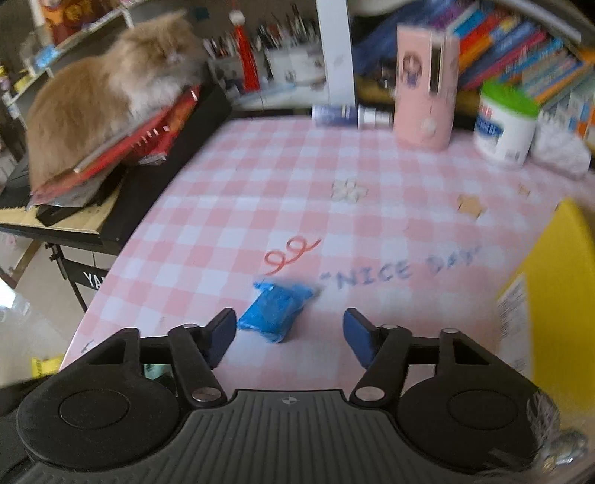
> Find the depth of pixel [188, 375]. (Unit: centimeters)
About 6.4 centimeters.
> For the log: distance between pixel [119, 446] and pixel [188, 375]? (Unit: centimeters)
About 3.0 centimeters.
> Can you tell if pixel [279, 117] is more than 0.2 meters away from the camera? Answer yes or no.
Yes.
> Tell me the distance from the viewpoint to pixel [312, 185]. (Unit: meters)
About 0.309 meters.
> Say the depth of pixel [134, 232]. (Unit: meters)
About 0.312 meters.
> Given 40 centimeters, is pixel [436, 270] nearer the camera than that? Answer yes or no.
Yes.
